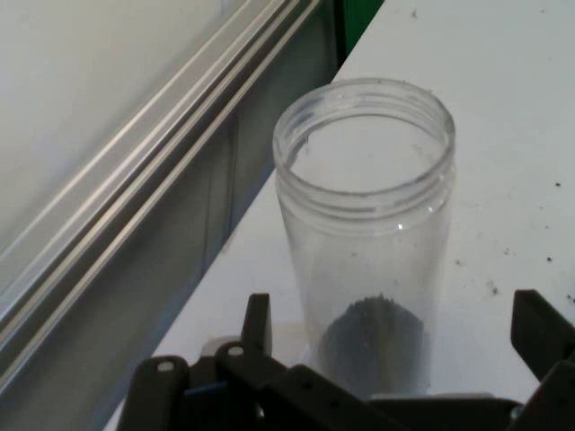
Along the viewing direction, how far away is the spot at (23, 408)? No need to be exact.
Estimated at 55 cm.
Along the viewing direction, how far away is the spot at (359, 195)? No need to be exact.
Estimated at 16 cm.
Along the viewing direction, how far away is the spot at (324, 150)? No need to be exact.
Estimated at 20 cm.
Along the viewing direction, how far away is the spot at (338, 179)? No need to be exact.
Estimated at 21 cm.
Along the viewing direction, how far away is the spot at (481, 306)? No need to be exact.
Estimated at 34 cm.
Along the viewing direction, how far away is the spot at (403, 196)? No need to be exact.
Estimated at 17 cm.
